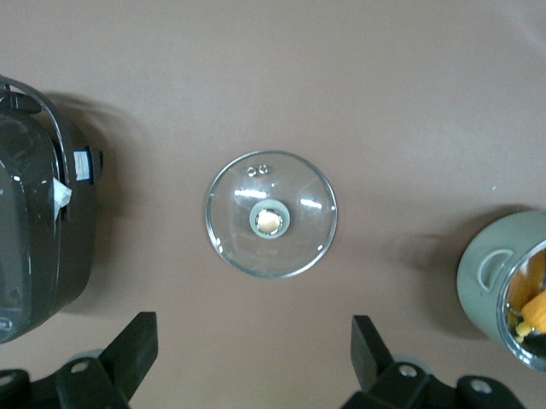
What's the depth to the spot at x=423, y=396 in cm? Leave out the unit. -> 9.5
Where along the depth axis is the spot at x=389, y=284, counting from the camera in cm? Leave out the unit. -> 63.2
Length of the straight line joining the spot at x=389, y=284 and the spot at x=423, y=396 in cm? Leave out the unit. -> 57.2
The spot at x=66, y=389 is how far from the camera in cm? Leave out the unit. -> 9.3
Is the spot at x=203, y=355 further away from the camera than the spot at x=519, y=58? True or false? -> True.
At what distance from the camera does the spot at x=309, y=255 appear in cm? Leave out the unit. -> 62.6
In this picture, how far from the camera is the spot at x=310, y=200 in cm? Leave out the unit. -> 60.8
